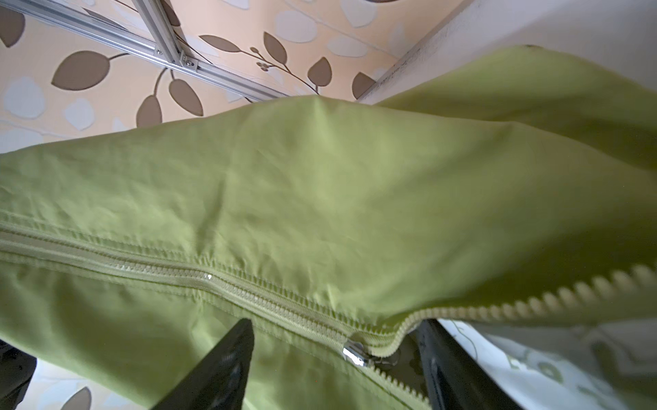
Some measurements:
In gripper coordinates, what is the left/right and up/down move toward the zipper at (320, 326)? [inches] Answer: Left by 0.4 in / down by 2.0 in
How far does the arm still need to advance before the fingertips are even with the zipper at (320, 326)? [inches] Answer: About 1.5 in
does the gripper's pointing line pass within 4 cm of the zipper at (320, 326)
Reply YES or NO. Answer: NO
